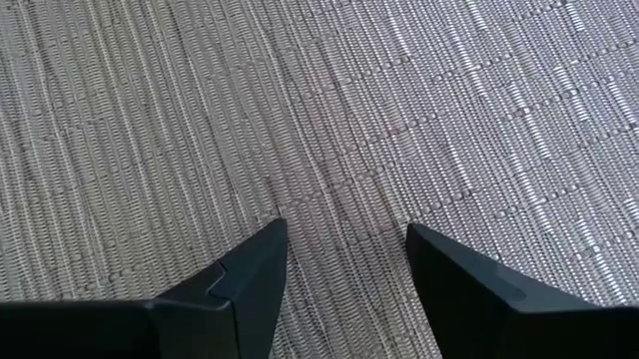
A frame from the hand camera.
Where along the depth axis is the surface at [561, 79], counting from the camera?
Answer:
12.6 centimetres
Where along the depth axis is the surface at [100, 153], counting from the camera?
Answer:
11.8 centimetres
Where along the depth axis is the surface at [19, 232], counting from the camera?
Answer:
11.1 centimetres
